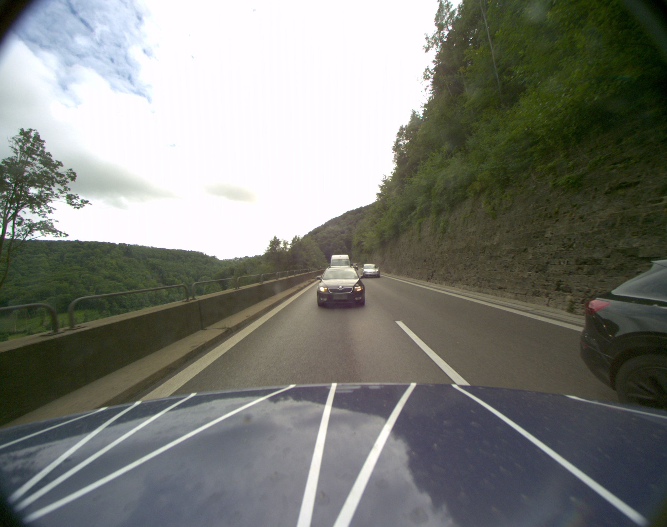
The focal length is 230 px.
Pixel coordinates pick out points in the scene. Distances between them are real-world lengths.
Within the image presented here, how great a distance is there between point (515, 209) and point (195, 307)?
1122cm

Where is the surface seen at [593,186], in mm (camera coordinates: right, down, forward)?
(6886, -2119, 6227)

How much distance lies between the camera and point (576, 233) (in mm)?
6392

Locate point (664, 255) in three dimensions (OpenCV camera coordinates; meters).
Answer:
(6.41, -0.20, 4.55)

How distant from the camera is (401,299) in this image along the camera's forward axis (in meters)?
10.1

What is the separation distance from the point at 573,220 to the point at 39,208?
35625mm

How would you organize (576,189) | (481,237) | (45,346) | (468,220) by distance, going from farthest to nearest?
1. (468,220)
2. (481,237)
3. (576,189)
4. (45,346)

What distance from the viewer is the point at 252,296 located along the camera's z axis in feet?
28.9

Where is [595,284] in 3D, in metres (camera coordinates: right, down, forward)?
(3.96, 0.28, 3.55)

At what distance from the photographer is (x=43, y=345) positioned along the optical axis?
2.82 meters

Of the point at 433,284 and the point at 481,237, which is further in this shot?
the point at 433,284

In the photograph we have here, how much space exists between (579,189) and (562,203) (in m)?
0.53

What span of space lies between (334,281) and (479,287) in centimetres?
632

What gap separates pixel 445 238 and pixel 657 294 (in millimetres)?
13725

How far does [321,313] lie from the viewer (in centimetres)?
812

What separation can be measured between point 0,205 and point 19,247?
291 cm

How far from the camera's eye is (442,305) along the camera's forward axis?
28.4ft

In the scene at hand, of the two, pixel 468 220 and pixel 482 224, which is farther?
pixel 468 220

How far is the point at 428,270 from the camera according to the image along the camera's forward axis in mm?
16652

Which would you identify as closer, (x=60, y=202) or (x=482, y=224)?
(x=482, y=224)

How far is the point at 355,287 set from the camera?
985 centimetres

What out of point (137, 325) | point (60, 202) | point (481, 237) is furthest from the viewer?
point (60, 202)

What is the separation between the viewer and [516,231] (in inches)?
341
